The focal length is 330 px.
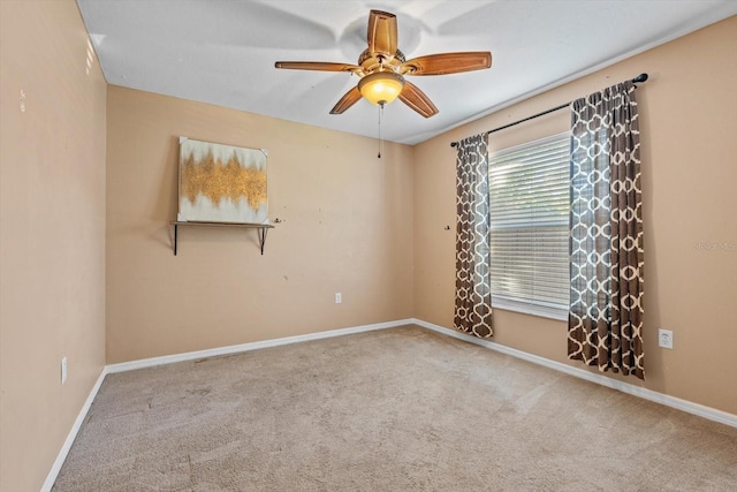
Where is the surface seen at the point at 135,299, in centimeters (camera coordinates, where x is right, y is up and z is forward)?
(-205, -47, 293)

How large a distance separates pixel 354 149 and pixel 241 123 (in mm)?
1352

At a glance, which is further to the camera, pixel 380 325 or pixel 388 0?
pixel 380 325

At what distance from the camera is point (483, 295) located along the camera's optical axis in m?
3.50

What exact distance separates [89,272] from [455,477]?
8.52 feet

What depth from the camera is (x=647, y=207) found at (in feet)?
7.70

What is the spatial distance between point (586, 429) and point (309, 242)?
295 centimetres

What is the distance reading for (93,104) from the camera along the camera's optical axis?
2398mm

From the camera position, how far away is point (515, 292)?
3.28m

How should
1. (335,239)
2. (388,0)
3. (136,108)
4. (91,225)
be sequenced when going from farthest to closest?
1. (335,239)
2. (136,108)
3. (91,225)
4. (388,0)

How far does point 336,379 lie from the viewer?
2678 mm

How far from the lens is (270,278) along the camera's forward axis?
11.8 ft

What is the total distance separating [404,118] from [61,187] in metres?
2.96

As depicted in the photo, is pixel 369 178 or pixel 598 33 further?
pixel 369 178

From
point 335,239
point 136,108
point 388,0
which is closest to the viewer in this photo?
point 388,0

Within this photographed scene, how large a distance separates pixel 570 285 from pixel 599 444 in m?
1.25

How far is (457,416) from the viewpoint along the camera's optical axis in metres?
2.10

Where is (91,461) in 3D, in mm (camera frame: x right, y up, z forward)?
(-1383, -1075, 1660)

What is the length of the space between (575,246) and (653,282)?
21.7 inches

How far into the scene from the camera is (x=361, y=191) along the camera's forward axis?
423 cm

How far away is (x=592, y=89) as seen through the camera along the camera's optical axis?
2680mm

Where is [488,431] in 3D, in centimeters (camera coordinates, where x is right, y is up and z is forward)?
(70, -107, 192)

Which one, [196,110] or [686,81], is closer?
[686,81]
